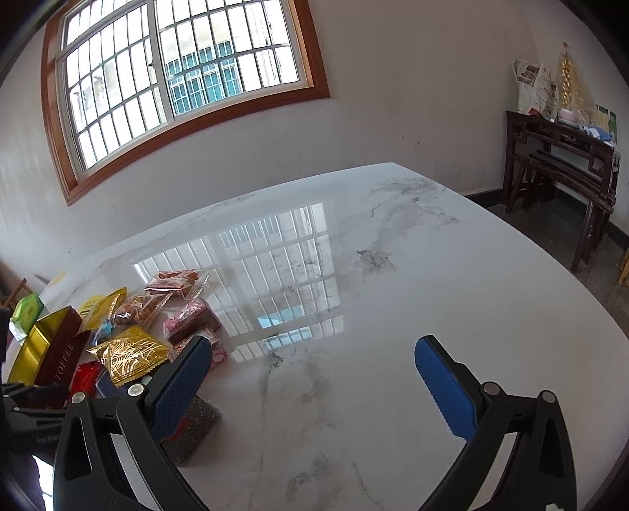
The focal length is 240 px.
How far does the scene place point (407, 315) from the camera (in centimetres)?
18.5

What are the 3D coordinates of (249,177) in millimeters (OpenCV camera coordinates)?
(-303, -424, 1057)

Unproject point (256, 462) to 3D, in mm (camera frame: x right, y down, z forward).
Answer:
(-36, 121, 111)

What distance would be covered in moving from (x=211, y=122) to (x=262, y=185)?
403 mm

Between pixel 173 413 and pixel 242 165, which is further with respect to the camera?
pixel 242 165

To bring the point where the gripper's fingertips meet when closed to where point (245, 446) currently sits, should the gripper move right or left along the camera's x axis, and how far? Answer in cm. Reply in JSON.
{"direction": "left", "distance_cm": 4.5}

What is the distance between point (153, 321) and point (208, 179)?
3.181ft

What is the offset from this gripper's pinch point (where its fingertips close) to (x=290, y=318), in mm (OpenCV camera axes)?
(-21, 8, 79)

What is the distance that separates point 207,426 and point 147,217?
122.6 cm

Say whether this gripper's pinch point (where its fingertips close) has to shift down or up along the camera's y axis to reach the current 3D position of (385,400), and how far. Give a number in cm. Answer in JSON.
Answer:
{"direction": "down", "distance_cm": 4.9}

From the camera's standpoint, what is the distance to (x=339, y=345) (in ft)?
0.577

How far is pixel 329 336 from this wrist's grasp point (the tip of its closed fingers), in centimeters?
6.0

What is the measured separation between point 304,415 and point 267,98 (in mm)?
1148

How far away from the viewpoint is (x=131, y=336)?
190mm

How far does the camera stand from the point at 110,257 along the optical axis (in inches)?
18.27

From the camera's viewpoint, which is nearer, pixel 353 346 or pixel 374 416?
pixel 374 416

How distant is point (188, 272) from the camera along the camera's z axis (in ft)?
0.888

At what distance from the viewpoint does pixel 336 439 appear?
0.118 metres

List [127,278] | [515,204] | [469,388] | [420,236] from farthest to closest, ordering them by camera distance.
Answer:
[515,204] > [127,278] > [420,236] > [469,388]

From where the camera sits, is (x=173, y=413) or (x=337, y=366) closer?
(x=173, y=413)

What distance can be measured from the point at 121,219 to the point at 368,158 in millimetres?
1341

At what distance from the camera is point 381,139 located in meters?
1.094

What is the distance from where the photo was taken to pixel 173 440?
0.101 metres

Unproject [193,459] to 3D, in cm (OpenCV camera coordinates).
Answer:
(-8.2, 13.2, 11.1)

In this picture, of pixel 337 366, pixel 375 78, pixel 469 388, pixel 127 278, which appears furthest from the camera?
pixel 375 78

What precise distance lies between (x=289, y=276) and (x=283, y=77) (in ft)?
4.123

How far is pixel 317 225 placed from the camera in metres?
0.342
